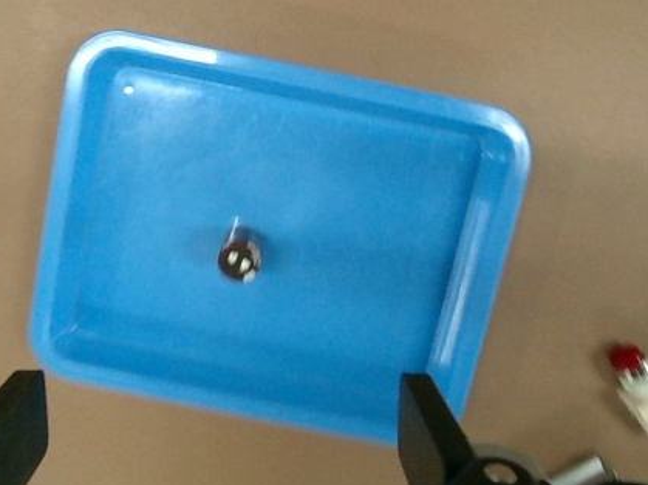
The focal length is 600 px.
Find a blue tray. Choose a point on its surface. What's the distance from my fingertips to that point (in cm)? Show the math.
Where the fingertips would meet: pixel (222, 406), depth ≈ 16.4 cm
Blue tray: pixel (376, 192), depth ≈ 45.7 cm
Ahead = object depth − fingertip depth = 45.7 − 16.4 = 29.3 cm
Right of the fingertips ≈ 9.9 cm
Down from the fingertips ≈ -5.3 cm
Straight-line distance = √(ahead² + right² + down²) = √(29.3² + 9.9² + (-5.3)²) = 31.4 cm
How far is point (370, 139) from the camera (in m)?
0.451
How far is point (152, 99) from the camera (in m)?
0.448
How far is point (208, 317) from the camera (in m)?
0.472
